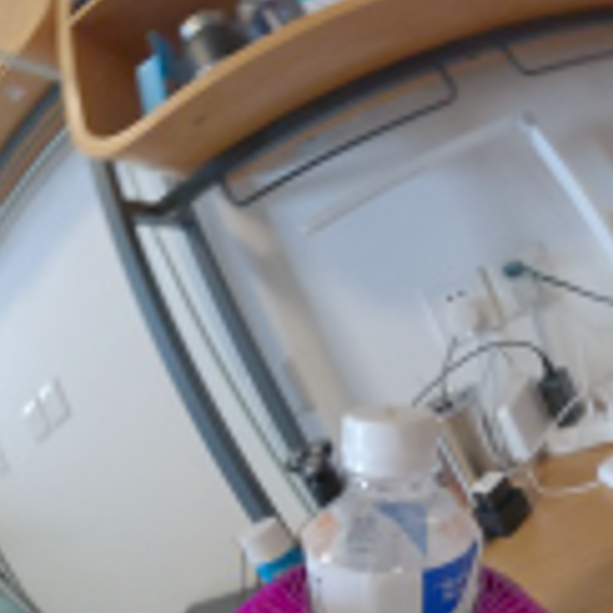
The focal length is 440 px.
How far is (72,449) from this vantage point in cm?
81.9

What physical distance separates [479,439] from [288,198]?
1.348ft

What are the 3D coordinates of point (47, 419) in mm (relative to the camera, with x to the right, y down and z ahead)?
(-597, 216, 837)

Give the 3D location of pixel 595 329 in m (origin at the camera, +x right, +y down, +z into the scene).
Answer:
(0.385, 0.017, 0.501)

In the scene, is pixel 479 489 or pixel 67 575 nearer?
pixel 479 489

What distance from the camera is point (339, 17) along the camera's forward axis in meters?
0.333

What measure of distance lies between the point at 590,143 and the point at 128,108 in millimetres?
611

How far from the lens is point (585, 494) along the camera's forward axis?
1.101 feet

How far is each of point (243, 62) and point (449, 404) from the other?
41.7cm

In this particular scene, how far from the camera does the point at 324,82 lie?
1.465 feet

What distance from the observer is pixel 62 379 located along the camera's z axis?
807mm

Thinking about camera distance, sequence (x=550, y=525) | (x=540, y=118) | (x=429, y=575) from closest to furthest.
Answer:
1. (x=429, y=575)
2. (x=550, y=525)
3. (x=540, y=118)

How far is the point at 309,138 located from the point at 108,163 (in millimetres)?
258

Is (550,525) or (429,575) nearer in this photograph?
(429,575)

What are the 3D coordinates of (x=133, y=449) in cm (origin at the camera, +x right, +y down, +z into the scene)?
(-34.3, 25.5, 76.5)

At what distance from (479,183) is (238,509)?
65.3 centimetres

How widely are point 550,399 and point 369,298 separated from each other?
0.889 feet

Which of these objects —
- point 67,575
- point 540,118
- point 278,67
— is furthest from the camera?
point 67,575

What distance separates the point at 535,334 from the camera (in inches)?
20.77

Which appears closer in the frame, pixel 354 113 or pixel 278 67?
pixel 278 67

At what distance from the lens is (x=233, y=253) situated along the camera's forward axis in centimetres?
64.4

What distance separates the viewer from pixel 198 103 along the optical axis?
38.7 cm

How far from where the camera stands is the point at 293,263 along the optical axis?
621mm
